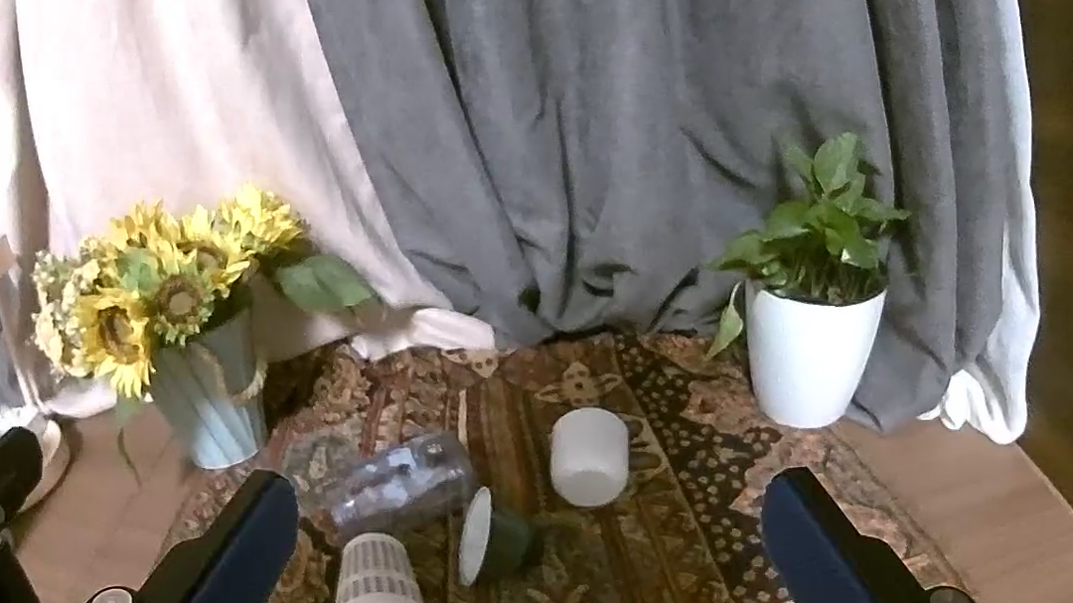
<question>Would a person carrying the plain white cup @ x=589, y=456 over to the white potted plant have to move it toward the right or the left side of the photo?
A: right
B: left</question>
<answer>A</answer>
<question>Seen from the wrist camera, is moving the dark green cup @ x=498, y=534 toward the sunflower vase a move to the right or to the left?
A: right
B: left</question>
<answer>B</answer>
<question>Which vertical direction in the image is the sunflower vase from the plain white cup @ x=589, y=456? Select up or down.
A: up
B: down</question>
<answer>A</answer>
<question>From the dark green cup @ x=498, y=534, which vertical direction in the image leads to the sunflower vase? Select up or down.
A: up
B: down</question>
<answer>A</answer>
